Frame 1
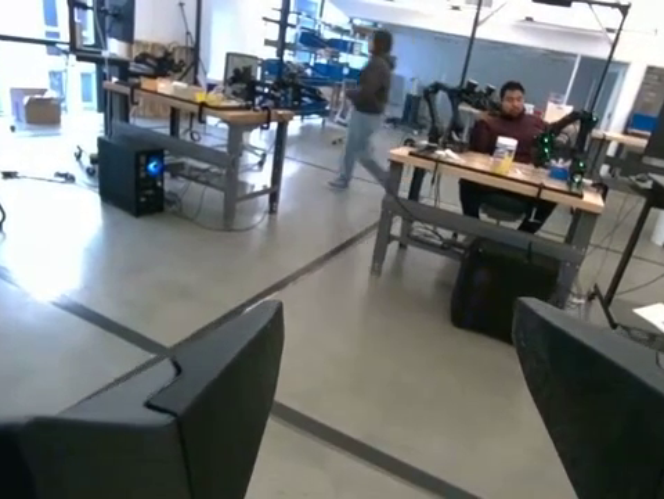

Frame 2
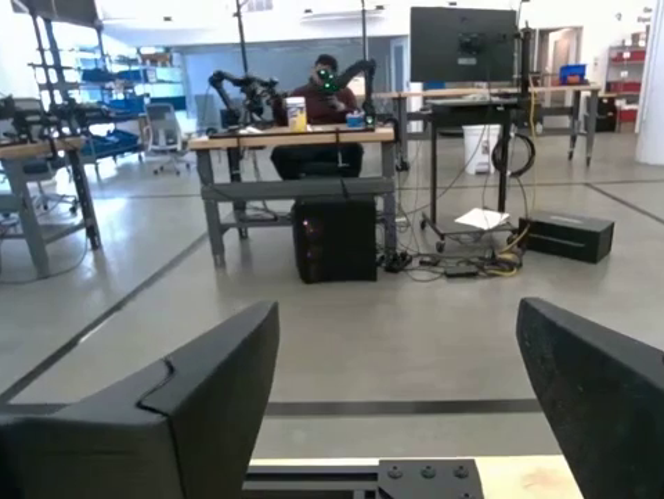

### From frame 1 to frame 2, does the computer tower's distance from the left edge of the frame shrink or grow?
Grow.

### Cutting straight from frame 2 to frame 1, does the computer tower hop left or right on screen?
Left.

